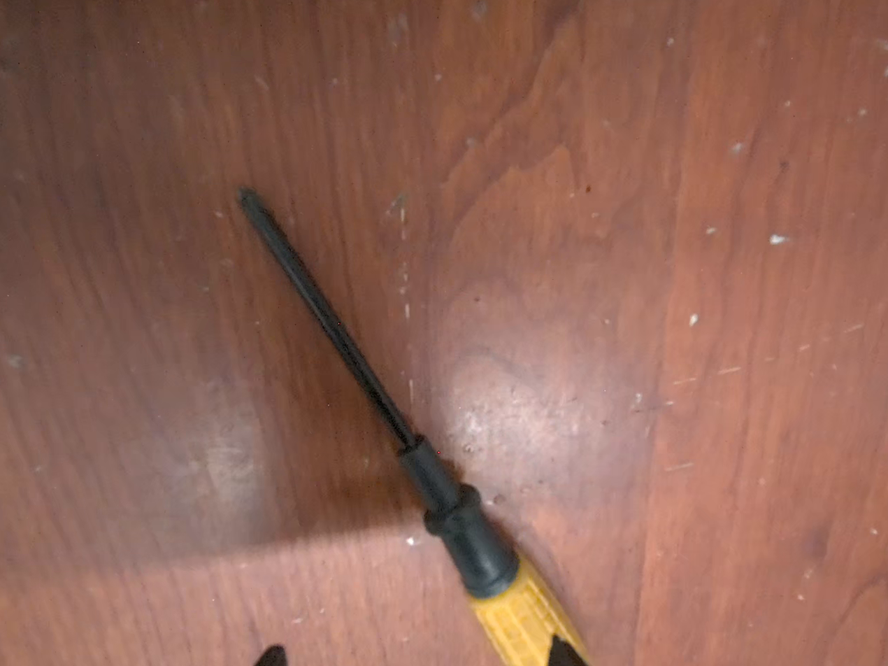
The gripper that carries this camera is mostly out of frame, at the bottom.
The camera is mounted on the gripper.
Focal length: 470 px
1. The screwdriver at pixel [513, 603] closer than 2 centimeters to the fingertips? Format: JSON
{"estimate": false}
